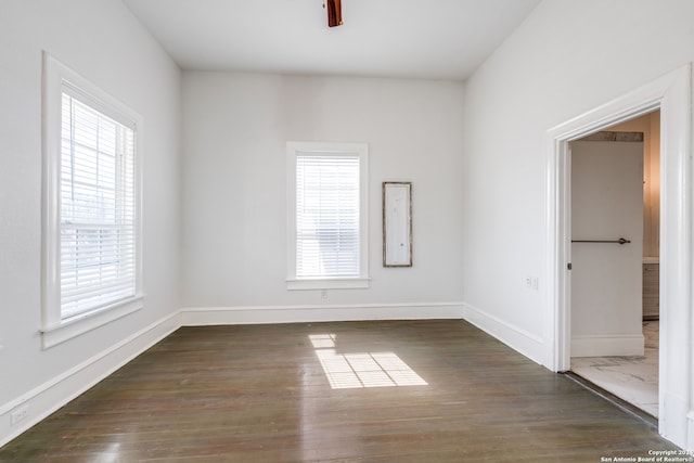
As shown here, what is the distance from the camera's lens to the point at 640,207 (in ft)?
11.2

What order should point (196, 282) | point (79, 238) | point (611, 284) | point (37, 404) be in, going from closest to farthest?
point (37, 404) < point (79, 238) < point (611, 284) < point (196, 282)

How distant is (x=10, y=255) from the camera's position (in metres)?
2.06

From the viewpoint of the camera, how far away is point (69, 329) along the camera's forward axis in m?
2.53

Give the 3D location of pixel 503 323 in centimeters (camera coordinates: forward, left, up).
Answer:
(392, -176, -104)

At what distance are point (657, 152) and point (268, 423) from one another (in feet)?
20.3

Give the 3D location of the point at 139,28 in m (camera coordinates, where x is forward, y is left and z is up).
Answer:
(3.53, 2.10, 2.05)

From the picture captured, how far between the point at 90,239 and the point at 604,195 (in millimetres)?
4648

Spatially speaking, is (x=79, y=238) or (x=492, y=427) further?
(x=79, y=238)

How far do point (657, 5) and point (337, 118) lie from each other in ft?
10.9

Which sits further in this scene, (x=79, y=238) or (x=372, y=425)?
(x=79, y=238)

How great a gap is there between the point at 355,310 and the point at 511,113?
10.1 feet

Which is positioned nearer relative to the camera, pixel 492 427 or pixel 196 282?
pixel 492 427

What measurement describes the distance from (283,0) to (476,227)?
11.1 feet

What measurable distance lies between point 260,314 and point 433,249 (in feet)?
8.34

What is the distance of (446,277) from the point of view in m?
4.96

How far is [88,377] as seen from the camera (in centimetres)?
275

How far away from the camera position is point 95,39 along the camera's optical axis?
283cm

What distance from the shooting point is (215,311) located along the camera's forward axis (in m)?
4.62

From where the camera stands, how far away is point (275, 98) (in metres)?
4.69

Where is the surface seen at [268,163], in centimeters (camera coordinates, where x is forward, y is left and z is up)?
(468, 106, 92)

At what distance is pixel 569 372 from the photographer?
10.0 feet

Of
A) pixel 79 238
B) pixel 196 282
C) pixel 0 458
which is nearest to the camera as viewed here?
pixel 0 458
